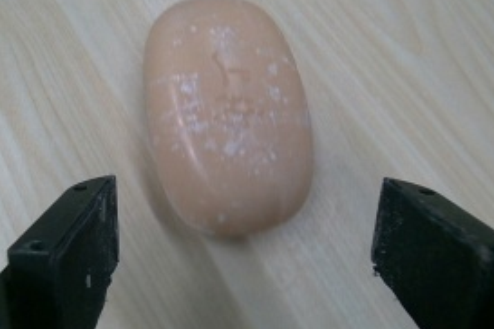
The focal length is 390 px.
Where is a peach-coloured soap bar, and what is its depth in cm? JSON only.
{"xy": [228, 112], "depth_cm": 13.2}
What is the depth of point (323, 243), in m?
0.15
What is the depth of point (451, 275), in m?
0.07
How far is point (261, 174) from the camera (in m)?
0.13
